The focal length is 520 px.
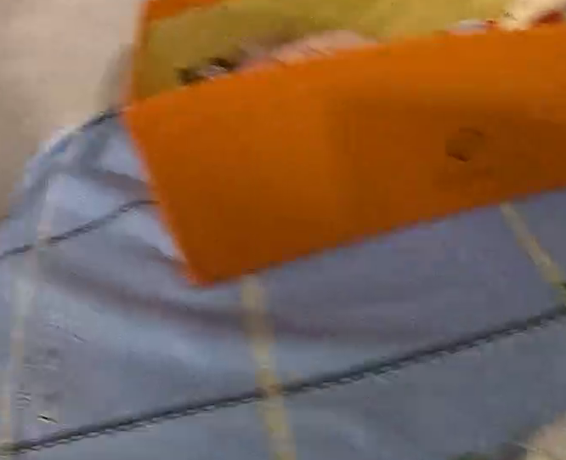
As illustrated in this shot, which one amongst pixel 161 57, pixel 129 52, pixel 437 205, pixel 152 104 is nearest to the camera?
pixel 152 104

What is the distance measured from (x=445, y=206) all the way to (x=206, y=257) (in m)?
0.134

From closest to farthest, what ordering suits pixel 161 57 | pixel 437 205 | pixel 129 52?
1. pixel 437 205
2. pixel 161 57
3. pixel 129 52

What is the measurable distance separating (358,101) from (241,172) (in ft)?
0.201

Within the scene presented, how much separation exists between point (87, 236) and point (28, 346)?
0.287 feet

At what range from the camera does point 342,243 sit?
0.287m

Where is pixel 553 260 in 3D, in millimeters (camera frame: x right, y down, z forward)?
(144, 12, 253)

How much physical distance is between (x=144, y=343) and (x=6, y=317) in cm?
12.1

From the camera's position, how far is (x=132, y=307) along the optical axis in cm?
28.8

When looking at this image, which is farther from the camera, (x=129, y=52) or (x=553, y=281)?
(x=129, y=52)

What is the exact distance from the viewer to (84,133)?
45.3 cm

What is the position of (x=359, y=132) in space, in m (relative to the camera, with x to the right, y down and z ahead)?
(0.034, -0.046, 0.242)

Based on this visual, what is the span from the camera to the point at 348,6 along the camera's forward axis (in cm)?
40.3

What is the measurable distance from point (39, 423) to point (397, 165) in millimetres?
229

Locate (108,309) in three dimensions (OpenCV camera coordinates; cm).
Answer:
(-10.3, 4.1, 29.1)

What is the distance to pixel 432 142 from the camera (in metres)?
0.253

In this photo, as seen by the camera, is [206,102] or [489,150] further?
[489,150]

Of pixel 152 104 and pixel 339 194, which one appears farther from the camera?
pixel 339 194

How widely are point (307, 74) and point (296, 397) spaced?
0.141 metres

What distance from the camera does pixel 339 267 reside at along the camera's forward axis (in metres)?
0.277

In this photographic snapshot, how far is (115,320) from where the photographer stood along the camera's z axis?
284mm

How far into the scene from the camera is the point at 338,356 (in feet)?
0.776

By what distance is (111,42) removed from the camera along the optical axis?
1.475 feet
